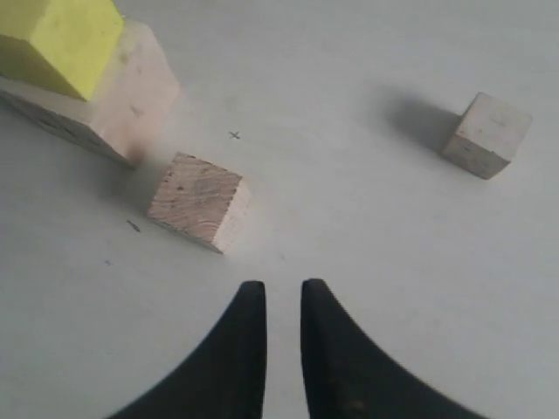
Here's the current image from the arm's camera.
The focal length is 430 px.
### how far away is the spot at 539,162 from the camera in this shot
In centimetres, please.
32.8 cm

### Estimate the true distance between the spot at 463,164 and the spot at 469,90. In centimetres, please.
6.9 cm

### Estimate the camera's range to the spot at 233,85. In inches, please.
14.2 in

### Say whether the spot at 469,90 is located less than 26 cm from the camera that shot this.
no

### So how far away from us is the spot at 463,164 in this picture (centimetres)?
32.3 cm

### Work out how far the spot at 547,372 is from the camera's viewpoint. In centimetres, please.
28.6 cm

